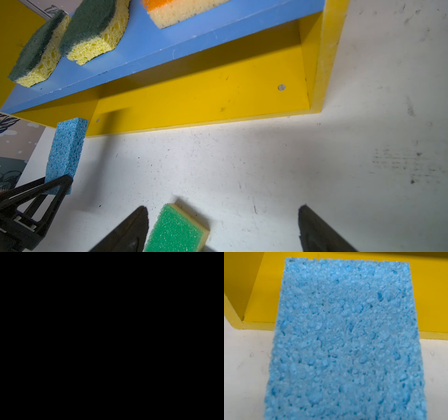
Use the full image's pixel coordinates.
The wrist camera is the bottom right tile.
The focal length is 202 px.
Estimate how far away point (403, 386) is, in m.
0.092
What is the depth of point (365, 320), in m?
0.103
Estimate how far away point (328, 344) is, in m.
0.097
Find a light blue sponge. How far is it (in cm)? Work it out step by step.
Pixel: (344, 357)
Endpoints: (267, 385), (424, 386)
Apparent size = sqrt((424 - 267)^2 + (386 - 385)^2) = 157 px
Real size: about 7.1 cm
Depth = focal length * real size / apparent size = 202 * 7.1 / 157 = 9.1 cm
